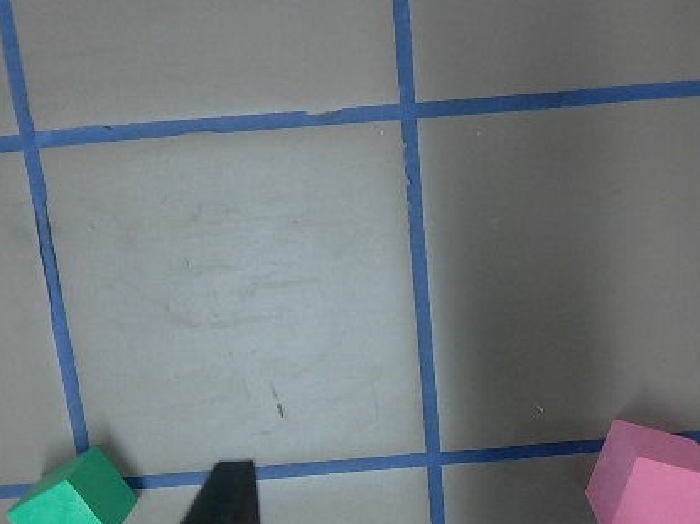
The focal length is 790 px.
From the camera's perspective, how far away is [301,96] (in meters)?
0.497

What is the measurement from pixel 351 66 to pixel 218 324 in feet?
0.617

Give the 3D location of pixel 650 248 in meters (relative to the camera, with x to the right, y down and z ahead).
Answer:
(0.195, -0.009, 0.498)

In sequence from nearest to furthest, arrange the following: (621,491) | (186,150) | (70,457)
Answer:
(621,491), (186,150), (70,457)

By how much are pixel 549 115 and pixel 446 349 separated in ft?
0.546

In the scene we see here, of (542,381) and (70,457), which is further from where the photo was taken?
(70,457)

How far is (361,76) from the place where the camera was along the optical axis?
0.492m

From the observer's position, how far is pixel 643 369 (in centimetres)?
51.5

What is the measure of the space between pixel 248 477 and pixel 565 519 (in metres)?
0.459

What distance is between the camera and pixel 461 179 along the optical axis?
0.500m

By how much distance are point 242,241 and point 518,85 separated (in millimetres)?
202

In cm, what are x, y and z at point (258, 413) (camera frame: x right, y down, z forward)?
(-6.1, 10.3, 54.2)

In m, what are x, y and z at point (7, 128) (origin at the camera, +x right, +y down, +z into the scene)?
(-0.211, -0.082, 0.516)

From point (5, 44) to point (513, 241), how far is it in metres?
0.335

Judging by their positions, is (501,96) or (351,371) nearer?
(501,96)

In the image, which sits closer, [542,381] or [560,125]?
[560,125]

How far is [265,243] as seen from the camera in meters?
0.518

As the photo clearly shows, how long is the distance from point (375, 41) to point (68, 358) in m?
0.289

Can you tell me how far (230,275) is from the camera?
1.719 ft

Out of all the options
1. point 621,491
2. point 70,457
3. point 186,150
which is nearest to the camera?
point 621,491

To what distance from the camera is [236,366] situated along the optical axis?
536 millimetres

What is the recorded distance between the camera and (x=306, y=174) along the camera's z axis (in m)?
0.507

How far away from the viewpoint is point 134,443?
553mm
